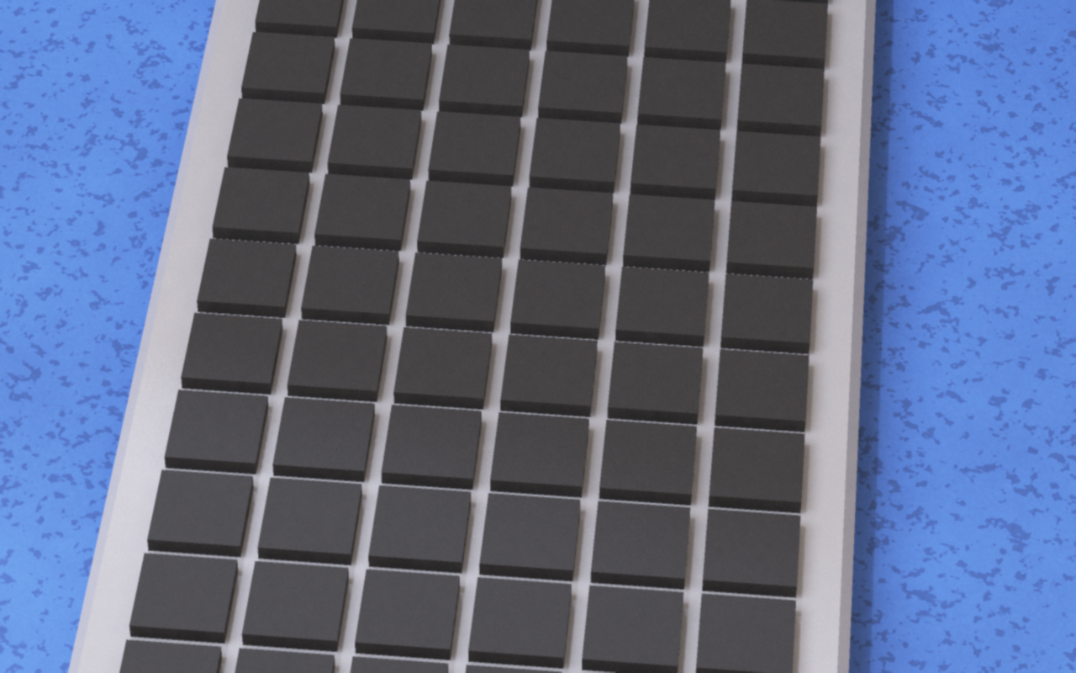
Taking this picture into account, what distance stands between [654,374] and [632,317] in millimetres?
15

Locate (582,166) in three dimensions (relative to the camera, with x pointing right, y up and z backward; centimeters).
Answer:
(0.8, 3.2, -71.6)

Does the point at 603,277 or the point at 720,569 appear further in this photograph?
the point at 603,277

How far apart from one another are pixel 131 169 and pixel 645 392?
123 mm

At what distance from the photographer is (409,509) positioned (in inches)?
25.85

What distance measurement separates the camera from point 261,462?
66.8cm

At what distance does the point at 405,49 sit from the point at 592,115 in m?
0.040

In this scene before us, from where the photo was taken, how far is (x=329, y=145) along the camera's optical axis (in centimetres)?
72.3

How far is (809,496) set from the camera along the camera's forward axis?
663 mm

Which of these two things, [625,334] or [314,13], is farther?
[314,13]

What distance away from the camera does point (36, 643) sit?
65.7 cm

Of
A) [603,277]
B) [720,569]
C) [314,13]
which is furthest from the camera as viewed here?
[314,13]

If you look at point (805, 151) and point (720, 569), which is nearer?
point (720, 569)

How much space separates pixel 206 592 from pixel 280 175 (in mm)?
101

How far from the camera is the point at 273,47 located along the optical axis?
738mm

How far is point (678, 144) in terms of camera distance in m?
0.720

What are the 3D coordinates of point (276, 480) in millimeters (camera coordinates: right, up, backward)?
(-45, -25, -661)

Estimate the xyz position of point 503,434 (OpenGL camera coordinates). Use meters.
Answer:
(-0.006, -0.017, -0.669)

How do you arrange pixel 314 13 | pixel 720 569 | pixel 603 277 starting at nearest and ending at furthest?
pixel 720 569 → pixel 603 277 → pixel 314 13

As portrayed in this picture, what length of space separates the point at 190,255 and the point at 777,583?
0.132 meters

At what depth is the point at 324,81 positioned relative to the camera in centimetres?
73.1

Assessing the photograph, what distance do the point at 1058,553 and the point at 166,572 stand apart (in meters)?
0.157

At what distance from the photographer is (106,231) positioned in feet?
2.384
